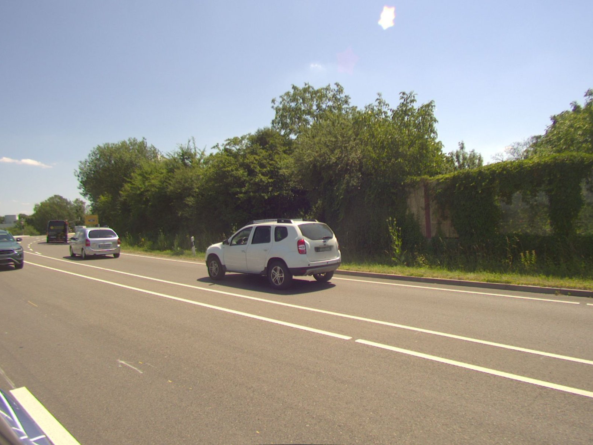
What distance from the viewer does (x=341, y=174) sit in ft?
51.7

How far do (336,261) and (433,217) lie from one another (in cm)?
671

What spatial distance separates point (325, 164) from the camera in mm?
16610

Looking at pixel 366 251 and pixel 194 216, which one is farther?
pixel 194 216

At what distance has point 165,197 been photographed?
3167 centimetres

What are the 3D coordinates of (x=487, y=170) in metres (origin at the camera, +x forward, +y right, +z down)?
(11.33, 5.92, -1.57)

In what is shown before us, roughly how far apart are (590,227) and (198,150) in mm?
28920

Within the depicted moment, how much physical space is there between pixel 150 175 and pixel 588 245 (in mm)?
35080

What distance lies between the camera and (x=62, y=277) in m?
11.8

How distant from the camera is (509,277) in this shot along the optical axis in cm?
854

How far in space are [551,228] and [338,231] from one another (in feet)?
23.2

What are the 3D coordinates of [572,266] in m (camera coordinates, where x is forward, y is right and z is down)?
(9.42, 7.10, 1.09)

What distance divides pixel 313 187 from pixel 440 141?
783 cm

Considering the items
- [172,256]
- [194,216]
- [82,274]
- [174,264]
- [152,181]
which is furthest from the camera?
[152,181]

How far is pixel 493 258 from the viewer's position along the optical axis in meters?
10.8

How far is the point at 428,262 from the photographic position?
11.9 m

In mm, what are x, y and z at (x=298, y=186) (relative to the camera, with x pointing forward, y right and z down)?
(19640, 137, -1870)

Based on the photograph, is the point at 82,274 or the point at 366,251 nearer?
the point at 366,251

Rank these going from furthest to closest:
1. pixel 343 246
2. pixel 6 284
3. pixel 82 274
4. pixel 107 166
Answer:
pixel 107 166, pixel 82 274, pixel 6 284, pixel 343 246

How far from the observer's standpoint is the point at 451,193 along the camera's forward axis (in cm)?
1225

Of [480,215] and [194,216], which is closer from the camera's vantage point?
[480,215]

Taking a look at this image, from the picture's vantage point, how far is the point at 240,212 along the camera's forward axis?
22.1 m

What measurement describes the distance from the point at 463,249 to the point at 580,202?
3.30 m
